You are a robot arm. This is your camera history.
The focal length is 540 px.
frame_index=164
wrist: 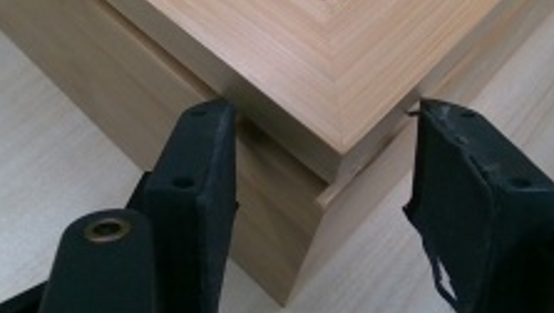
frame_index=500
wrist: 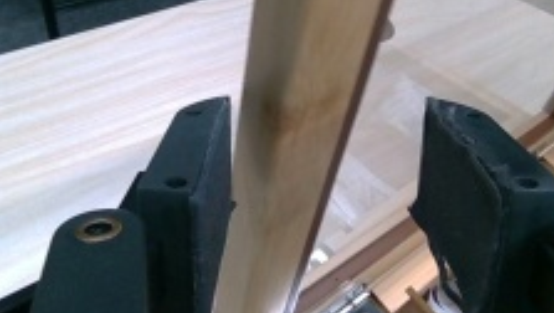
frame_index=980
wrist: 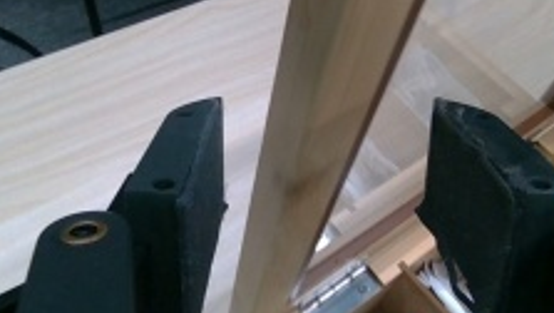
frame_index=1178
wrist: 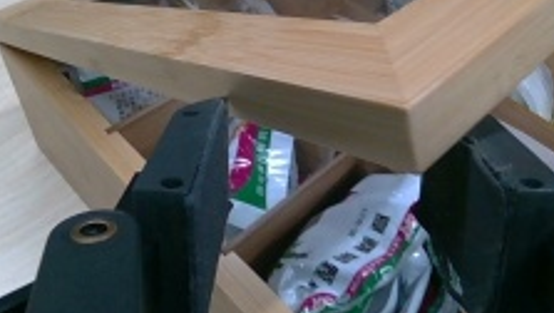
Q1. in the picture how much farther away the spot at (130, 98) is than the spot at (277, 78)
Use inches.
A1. Around 5.5 inches.

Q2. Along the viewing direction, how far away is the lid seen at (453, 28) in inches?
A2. Around 3.5 inches.

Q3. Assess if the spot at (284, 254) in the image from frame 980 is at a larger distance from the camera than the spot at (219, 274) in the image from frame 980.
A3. No.

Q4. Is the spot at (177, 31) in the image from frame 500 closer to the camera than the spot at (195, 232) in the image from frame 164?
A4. No.

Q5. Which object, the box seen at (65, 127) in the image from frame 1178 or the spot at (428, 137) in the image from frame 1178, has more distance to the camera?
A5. The box seen at (65, 127) in the image from frame 1178.

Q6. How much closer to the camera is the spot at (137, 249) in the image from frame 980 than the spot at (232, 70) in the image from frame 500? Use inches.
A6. 12.3 inches.

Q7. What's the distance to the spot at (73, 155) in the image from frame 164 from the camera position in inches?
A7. Around 7.2 inches.

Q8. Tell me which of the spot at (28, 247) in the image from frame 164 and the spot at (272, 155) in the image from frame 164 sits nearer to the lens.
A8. The spot at (272, 155) in the image from frame 164.

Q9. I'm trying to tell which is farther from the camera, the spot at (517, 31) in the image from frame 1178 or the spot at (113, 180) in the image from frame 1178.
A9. The spot at (113, 180) in the image from frame 1178.

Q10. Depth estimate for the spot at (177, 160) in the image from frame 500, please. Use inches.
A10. Around 3.2 inches.

